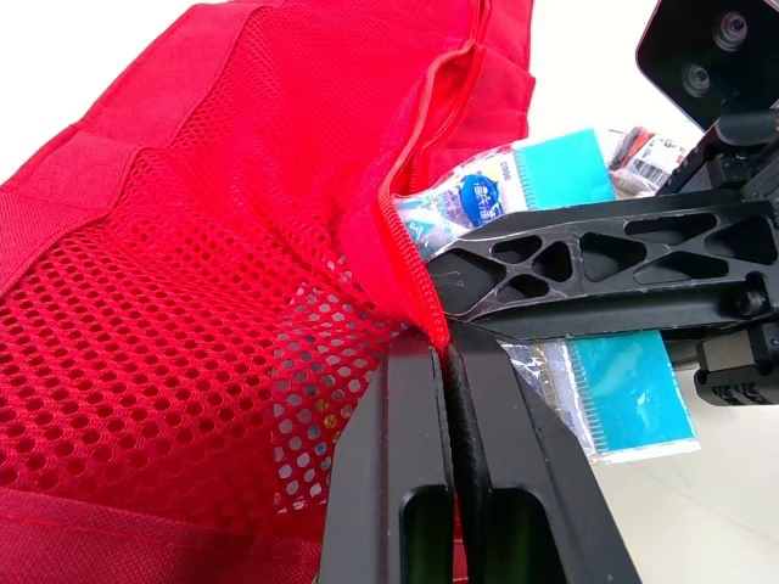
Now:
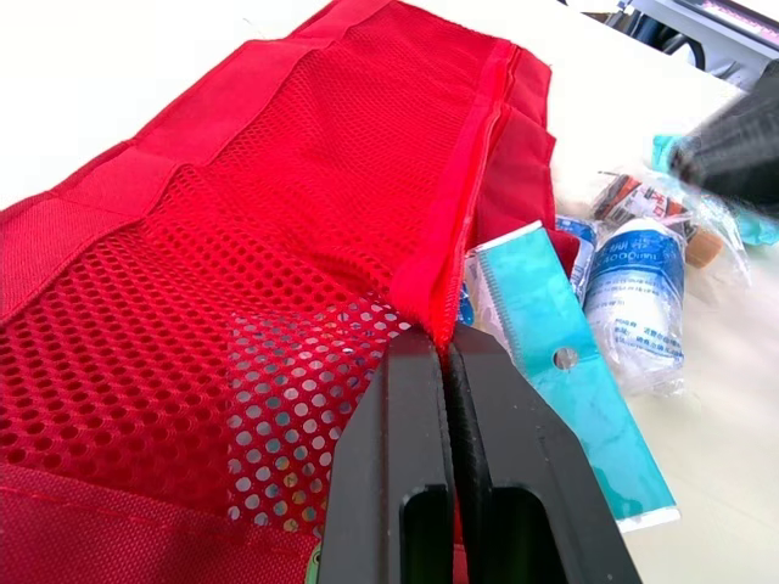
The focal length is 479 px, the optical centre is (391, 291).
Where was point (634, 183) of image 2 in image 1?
[648, 134]
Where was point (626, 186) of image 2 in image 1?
[641, 137]
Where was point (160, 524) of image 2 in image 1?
on the gripper
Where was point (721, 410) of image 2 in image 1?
hidden
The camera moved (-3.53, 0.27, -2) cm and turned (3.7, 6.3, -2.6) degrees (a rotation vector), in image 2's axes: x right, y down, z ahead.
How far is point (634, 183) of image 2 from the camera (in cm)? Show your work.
Same point in image 1: (648, 134)
Lens distortion: small
Without the rotation = (648, 134) rotated by (-3.7, -6.3, 2.6) degrees = (586, 184)
Shift in x = 586 - 634 = -48 px
Pixels from centre = 586 - 391 = 195 px
Depth = (focal length * move right - pixels from centre * move ahead) / shift = (479 * (-3.53) - 195 * (-2)) / (-48) = (-1690.87 - (-390)) / (-48) = -1300.87 / (-48) = 27.1 cm
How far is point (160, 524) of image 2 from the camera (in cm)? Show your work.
Same point in image 1: it moves with the camera, so can't triangulate
Estimated depth ~ 8.1 cm
